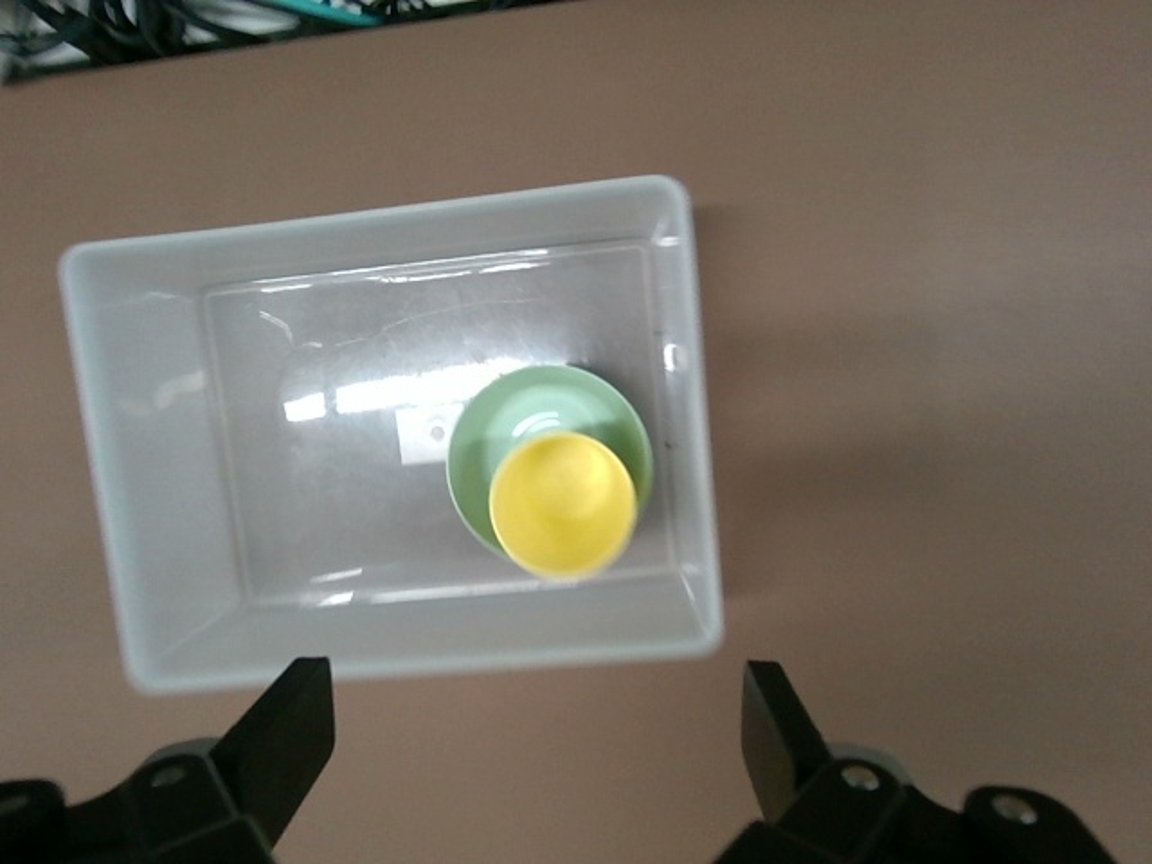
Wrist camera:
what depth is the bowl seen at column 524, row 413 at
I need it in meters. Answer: 0.452 m
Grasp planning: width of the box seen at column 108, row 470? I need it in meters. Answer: 0.323 m
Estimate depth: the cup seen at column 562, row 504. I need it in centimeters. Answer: 37.8 cm
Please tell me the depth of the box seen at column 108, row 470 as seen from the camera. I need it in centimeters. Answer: 37.0 cm
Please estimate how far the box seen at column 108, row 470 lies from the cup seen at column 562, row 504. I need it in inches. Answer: 9.6 in
